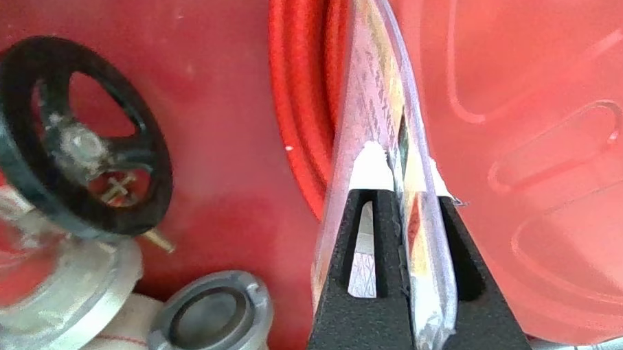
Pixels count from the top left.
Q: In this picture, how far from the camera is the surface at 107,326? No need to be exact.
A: I'd estimate 38 centimeters.
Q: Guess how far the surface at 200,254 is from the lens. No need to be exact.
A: 41 centimeters from the camera.
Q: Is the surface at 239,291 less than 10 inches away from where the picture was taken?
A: No.
